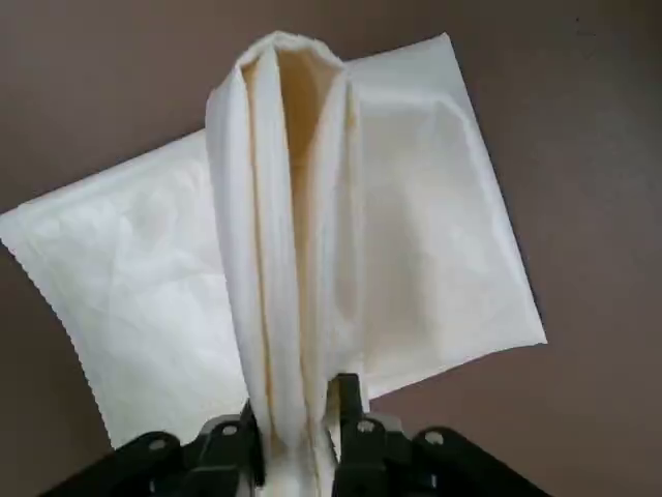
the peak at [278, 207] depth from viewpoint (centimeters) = 10.9
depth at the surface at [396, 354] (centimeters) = 32.3
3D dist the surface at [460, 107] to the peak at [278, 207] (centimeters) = 25.2
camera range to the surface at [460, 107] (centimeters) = 31.0
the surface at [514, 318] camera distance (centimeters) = 32.4
